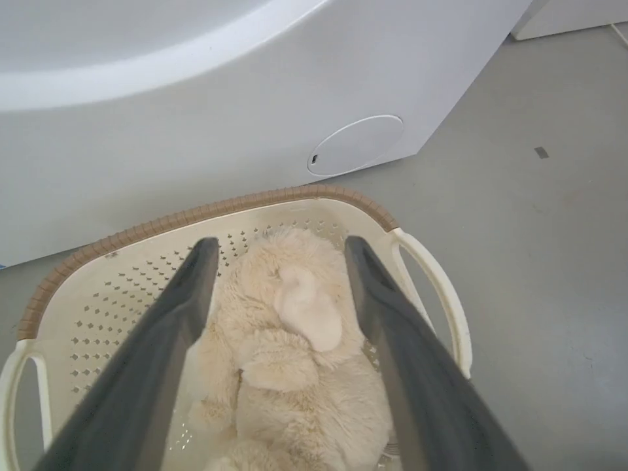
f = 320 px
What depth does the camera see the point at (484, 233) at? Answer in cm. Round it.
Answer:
About 45 cm.
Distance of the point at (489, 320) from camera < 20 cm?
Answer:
No.
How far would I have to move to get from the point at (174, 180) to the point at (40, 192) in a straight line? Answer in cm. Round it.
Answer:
About 11 cm.
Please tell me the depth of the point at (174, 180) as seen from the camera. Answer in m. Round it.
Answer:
About 0.29 m.
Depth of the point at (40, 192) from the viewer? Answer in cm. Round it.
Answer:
About 24 cm.
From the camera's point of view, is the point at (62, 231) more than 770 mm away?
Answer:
No.
